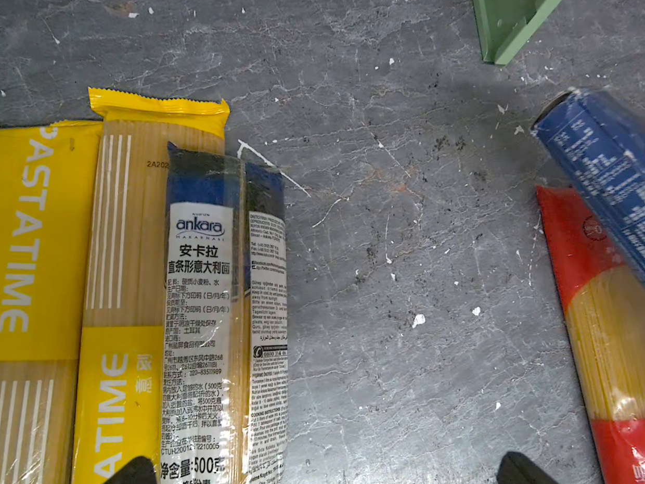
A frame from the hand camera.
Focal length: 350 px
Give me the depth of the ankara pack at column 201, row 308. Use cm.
Around 20.9 centimetres.
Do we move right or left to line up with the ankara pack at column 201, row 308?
Left.
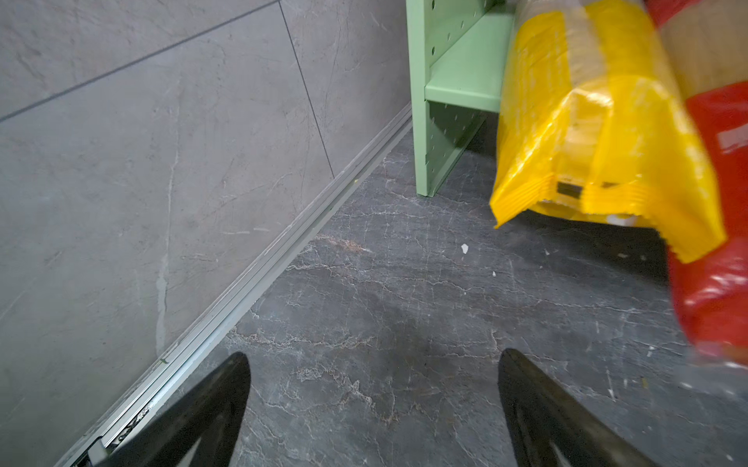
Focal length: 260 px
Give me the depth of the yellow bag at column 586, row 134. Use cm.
Around 9.2 centimetres.
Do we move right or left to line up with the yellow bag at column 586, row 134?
Right.
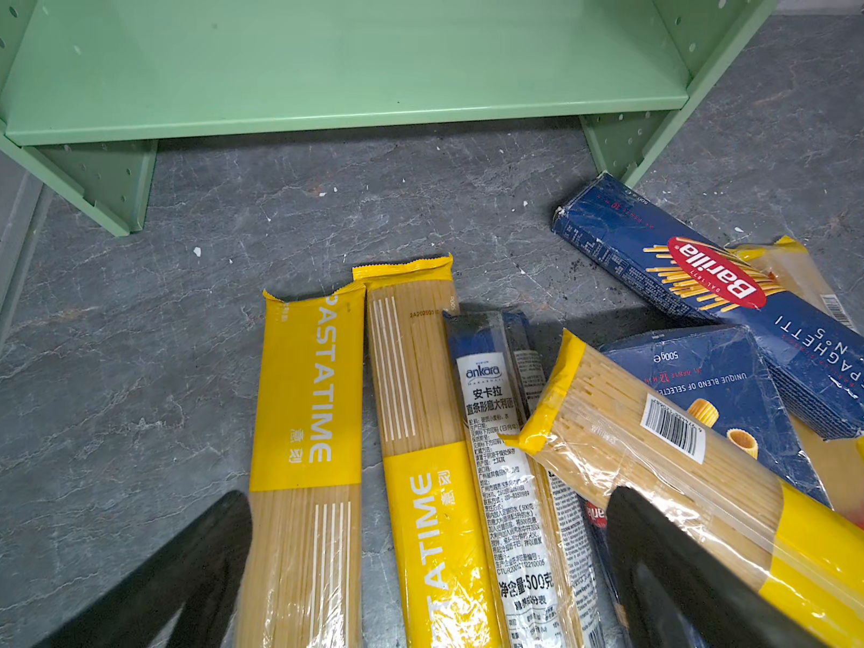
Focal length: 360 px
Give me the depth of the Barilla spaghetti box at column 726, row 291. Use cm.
Around 29.8 centimetres.
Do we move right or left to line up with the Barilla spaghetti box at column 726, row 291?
Right.
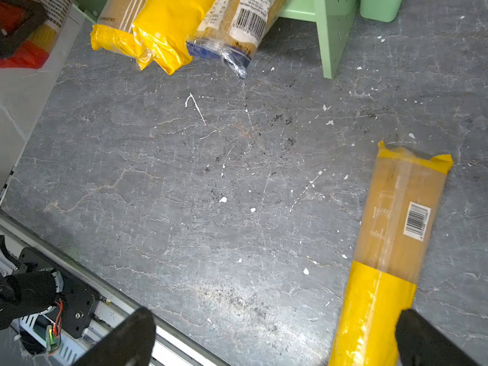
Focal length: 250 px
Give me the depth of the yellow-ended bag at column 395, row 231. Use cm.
Around 29.0 centimetres.
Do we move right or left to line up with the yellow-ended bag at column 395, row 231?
Right.
